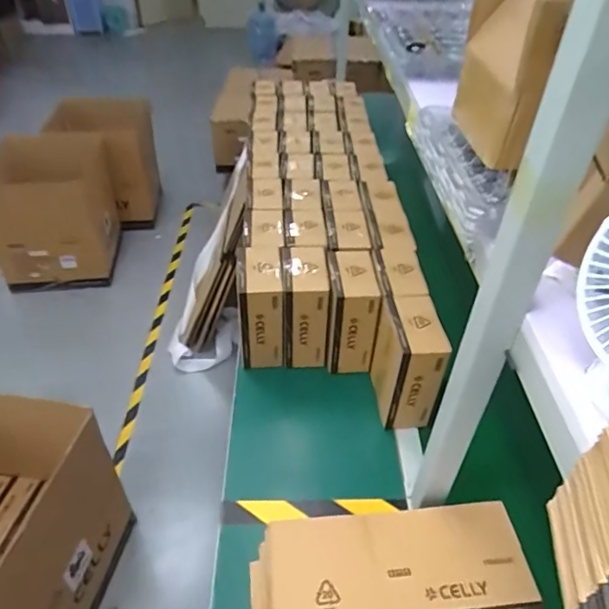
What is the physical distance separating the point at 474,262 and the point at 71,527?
1.147m

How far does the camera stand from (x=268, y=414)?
1173mm

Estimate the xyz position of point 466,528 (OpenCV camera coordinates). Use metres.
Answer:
(0.226, 0.313, 0.707)

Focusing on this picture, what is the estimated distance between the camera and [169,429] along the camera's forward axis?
77.47 inches

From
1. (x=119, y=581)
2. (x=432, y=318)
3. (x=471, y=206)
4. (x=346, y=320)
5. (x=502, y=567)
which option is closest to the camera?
(x=471, y=206)

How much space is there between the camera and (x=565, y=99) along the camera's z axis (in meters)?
0.367

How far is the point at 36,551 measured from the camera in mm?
1128

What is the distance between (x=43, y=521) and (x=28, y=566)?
0.093 metres

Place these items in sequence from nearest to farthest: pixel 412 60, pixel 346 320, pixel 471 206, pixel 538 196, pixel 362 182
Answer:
pixel 538 196 → pixel 471 206 → pixel 346 320 → pixel 412 60 → pixel 362 182

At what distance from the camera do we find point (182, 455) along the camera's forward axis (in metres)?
1.869

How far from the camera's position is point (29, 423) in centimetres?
137.8

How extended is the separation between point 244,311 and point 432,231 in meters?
0.399

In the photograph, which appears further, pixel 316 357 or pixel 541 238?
pixel 316 357

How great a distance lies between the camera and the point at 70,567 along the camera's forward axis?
1238 mm

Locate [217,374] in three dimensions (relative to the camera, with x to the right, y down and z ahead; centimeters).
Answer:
(-37.4, 30.0, 218.3)

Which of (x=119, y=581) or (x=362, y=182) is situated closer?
(x=362, y=182)

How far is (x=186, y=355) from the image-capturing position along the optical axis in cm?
222.0

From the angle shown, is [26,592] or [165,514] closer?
[26,592]

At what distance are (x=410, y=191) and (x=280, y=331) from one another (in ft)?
1.531

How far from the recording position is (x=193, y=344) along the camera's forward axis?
2265 millimetres

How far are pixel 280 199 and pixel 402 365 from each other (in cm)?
59.1

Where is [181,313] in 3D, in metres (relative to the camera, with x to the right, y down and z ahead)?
(-0.598, 0.044, 2.460)

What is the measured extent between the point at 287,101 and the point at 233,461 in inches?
47.86
